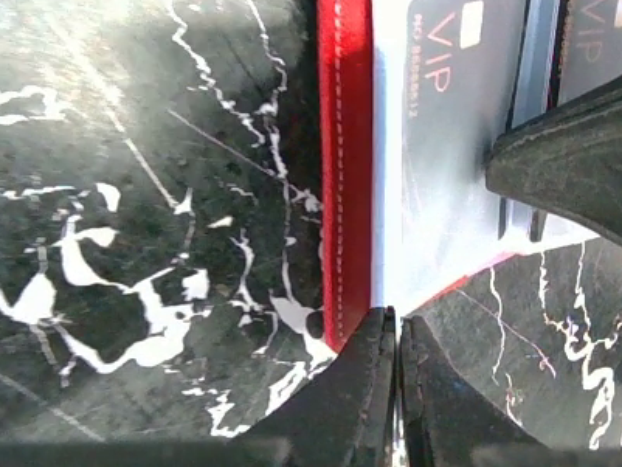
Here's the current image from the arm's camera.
For this image, is pixel (269, 365) less than 300mm away from the camera? Write 1 for yes and 0 for no.
=> 1
What's the depth of pixel (279, 275) in this frame (mm)?
=> 169mm.
Let me check the distance from pixel (394, 64) to pixel (269, 365). Give it in mm.
=> 84mm.
the depth at pixel (320, 231) (mm)?
=> 173mm.
what depth is pixel (315, 317) at
Give it in mm.
=> 183mm.
Work out how far pixel (301, 292) is from the camera's viewpoint. Give it in mm.
=> 176mm.
